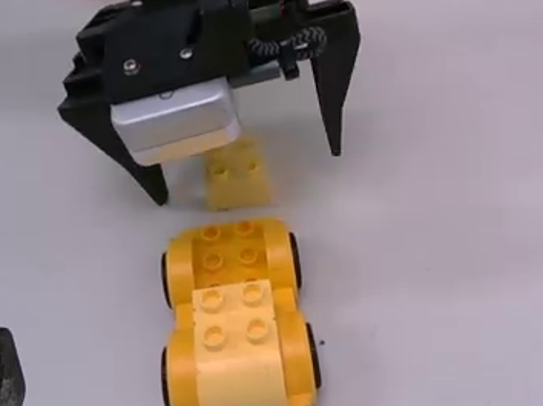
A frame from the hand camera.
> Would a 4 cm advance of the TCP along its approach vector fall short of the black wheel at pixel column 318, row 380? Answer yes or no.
yes
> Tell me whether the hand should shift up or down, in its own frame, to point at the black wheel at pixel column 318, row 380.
down
